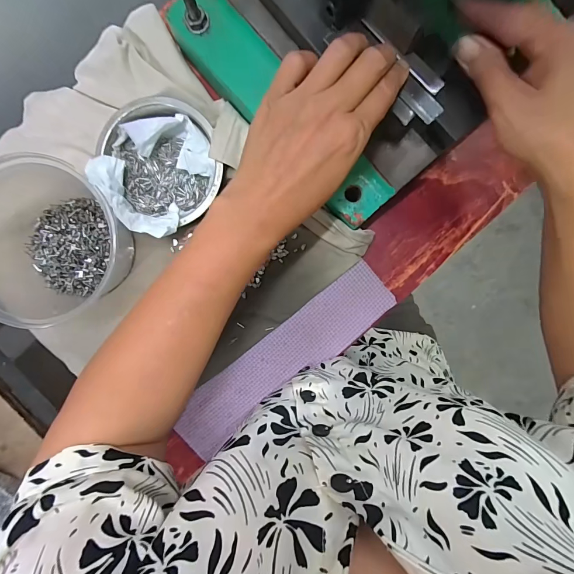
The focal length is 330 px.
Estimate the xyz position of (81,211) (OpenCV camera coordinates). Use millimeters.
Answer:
(-210, -77, 334)

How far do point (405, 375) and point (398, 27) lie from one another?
27.8cm

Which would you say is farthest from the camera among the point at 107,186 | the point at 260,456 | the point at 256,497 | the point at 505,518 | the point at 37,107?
the point at 37,107

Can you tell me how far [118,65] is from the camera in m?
0.326

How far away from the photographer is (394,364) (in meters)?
0.335

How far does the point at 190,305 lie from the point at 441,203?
0.929 ft

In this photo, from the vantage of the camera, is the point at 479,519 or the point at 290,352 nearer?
the point at 479,519

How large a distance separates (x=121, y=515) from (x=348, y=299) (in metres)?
0.253

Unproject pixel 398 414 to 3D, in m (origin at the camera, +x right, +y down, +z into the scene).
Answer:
(0.078, 0.089, 0.230)

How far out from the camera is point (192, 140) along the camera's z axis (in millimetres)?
330

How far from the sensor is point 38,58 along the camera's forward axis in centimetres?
46.9

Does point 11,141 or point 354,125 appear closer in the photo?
point 354,125

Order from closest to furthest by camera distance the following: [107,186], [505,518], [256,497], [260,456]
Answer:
[505,518]
[256,497]
[260,456]
[107,186]

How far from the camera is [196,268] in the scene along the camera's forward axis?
8.53 inches

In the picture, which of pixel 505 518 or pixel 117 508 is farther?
pixel 117 508

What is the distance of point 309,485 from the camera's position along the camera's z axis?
176 mm

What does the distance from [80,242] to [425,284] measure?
0.994 metres

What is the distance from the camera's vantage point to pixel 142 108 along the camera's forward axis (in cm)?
31.7

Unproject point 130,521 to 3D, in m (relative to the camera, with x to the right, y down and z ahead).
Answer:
(-0.085, 0.127, 0.177)

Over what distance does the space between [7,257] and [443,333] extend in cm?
110.9

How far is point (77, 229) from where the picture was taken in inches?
12.97

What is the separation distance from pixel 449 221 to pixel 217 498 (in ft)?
1.081

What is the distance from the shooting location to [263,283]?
0.340 metres
